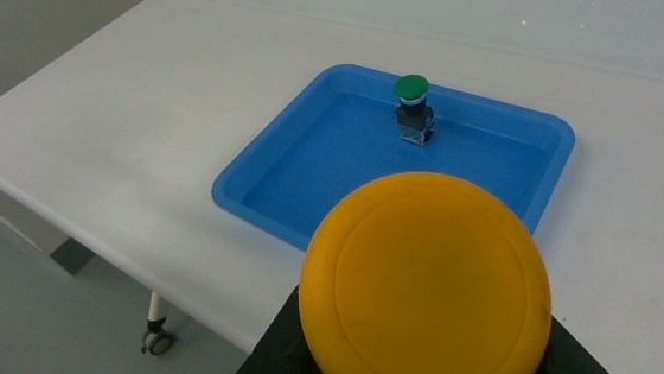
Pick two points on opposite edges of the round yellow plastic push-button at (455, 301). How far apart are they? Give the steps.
Real size: about 3.8 cm
Edges: (300, 301), (549, 301)
Apparent size = 549 - 300 = 249 px
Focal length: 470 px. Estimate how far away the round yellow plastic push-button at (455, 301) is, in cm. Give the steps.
Depth = focal length * real size / apparent size = 470 * 3.8 / 249 = 7.2 cm
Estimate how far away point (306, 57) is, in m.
0.727
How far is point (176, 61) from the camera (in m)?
0.791
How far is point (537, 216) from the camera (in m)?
0.427
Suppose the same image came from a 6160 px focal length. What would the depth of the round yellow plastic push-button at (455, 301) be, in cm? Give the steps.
Depth = focal length * real size / apparent size = 6160 * 3.8 / 249 = 94.0 cm
